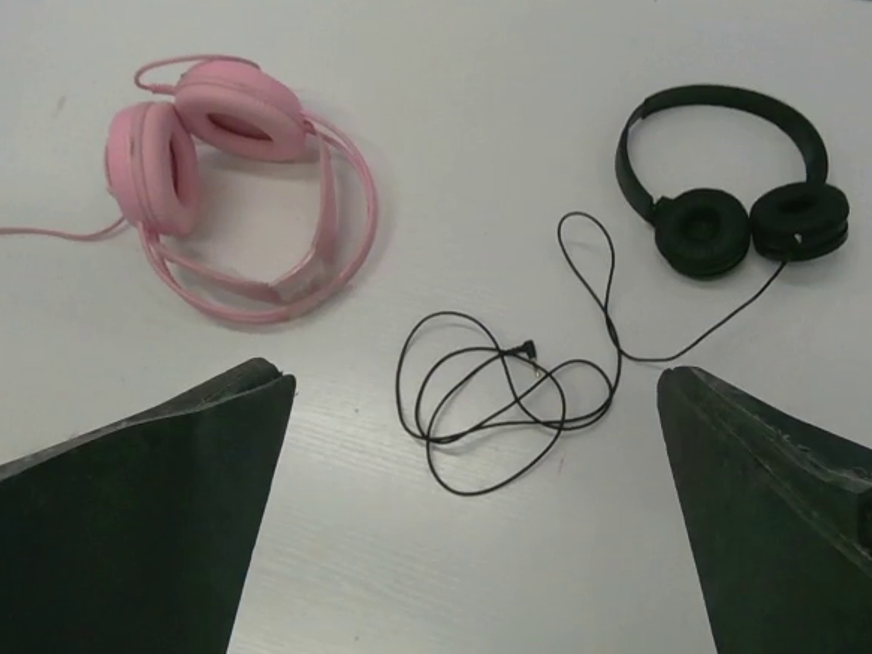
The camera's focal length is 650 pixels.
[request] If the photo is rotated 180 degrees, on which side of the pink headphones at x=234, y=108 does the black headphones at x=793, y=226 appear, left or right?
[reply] left
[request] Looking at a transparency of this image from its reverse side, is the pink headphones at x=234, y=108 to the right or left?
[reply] right
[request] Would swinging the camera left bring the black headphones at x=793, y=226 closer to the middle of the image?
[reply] no
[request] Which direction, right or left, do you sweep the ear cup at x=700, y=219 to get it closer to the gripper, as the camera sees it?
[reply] left
